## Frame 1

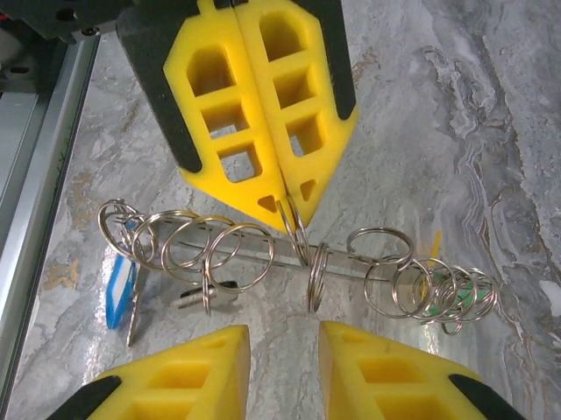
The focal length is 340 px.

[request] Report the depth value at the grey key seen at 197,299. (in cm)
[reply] 17.7 centimeters or so.
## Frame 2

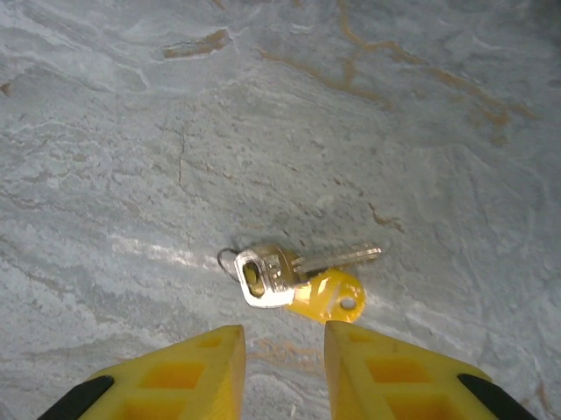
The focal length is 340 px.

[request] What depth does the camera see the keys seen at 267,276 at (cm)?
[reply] 12.8 centimeters from the camera.
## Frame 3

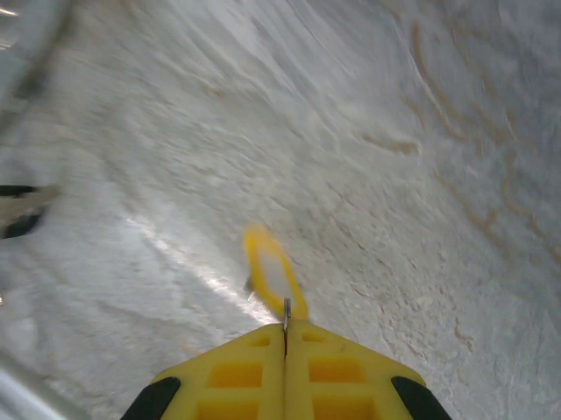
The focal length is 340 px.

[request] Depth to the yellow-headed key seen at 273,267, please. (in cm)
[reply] Roughly 15.6 centimeters.
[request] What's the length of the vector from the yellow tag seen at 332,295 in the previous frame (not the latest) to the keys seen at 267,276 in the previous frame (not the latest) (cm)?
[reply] The distance is about 2.6 centimeters.
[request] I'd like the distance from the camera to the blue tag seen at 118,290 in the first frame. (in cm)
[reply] About 16.7 centimeters from the camera.
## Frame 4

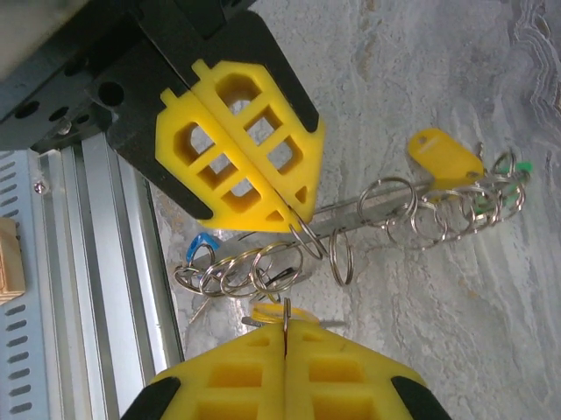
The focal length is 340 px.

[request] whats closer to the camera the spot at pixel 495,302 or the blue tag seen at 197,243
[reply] That's the spot at pixel 495,302.
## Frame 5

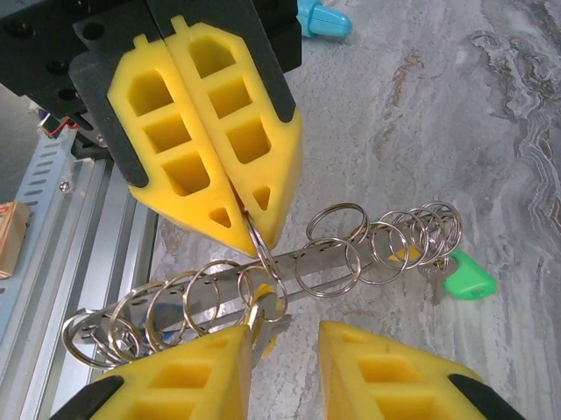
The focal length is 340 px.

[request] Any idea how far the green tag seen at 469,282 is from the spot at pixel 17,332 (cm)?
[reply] They're about 28.5 centimeters apart.
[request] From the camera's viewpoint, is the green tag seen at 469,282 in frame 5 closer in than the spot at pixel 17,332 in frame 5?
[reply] yes
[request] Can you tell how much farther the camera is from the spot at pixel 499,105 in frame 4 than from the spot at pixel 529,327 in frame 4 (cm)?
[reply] 2.9 centimeters more distance.
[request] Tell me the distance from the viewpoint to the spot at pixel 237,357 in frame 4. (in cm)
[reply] It's about 7.2 centimeters away.
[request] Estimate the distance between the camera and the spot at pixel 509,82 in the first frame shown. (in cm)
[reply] Approximately 29.6 centimeters.
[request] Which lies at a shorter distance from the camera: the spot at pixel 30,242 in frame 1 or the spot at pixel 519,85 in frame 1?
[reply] The spot at pixel 30,242 in frame 1 sits closer.
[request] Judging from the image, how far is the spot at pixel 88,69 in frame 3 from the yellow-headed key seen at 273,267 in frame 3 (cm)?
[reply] ~12.5 centimeters
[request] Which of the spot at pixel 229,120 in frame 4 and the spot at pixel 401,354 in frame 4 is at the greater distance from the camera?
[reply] The spot at pixel 401,354 in frame 4 is further.
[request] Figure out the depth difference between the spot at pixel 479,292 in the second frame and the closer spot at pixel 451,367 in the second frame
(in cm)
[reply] My estimate is 5.9 centimeters.
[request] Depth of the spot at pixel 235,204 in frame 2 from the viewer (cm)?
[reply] That's 12.8 centimeters.
